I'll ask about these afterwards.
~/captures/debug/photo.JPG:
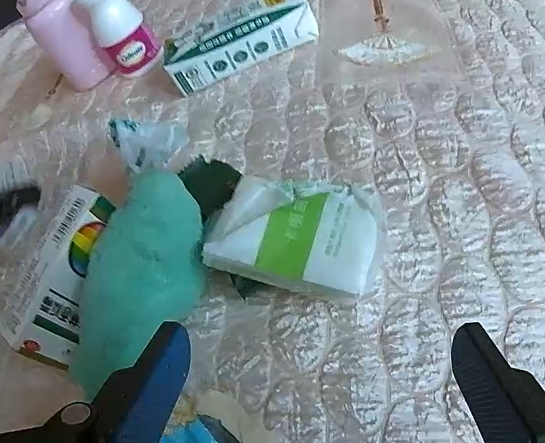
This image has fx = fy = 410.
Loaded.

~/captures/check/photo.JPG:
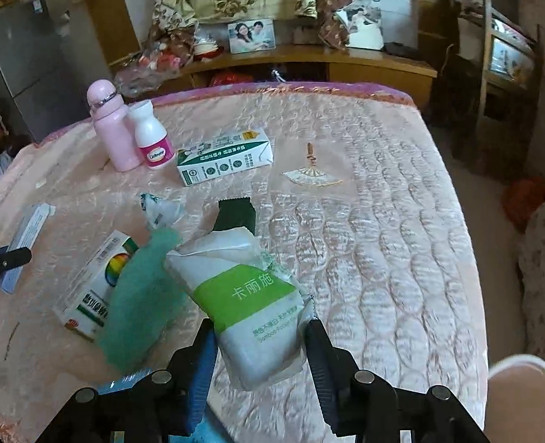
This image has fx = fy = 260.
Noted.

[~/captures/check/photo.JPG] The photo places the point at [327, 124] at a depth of 42.2 cm.
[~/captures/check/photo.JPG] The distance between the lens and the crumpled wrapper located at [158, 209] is 23.2 cm.
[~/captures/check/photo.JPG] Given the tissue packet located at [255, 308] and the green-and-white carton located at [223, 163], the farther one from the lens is the green-and-white carton.
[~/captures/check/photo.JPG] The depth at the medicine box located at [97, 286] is 18.8 cm.
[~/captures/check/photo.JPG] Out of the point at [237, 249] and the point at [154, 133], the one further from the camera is the point at [154, 133].
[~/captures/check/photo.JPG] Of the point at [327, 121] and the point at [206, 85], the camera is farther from the point at [206, 85].
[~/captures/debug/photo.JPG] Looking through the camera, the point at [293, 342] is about 19.1 cm away.
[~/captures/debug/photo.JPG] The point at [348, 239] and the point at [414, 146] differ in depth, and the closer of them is the point at [348, 239].
